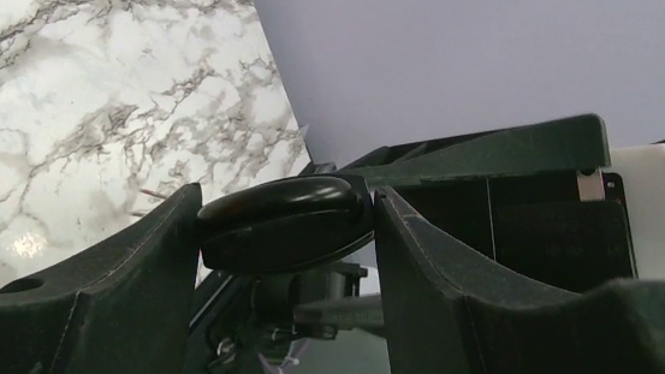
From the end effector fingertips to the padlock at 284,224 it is 2.0 cm.
